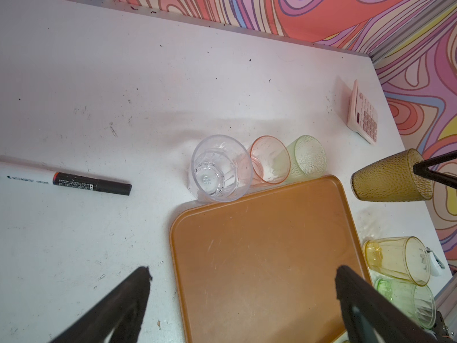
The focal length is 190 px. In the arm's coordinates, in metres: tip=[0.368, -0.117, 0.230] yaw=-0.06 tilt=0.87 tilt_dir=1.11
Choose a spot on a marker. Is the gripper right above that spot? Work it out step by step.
Marker: pixel (55, 178)
Where the gripper would land: (178, 253)
Error right in the picture ≈ -0.152 m
Error up in the picture ≈ 0.084 m
Picture right, in the arm's axes = (cos(yaw), sin(yaw)) = (cos(-0.06), sin(-0.06)) = (0.998, -0.060)
Picture up, in the arm's axes = (-sin(yaw), cos(yaw)) = (0.060, 0.998)
Move = error right × picture right + error up × picture up = -0.152 × (0.998, -0.060) + 0.084 × (0.060, 0.998) = (-0.147, 0.093) m
Goal = tip + move = (0.368, -0.117) + (-0.147, 0.093) = (0.221, -0.024) m
Distance to move = √((-0.147)² + 0.093²) = 0.174 m
Lined up (within 0.02 m)? 0.174 ≥ 0.02, so no
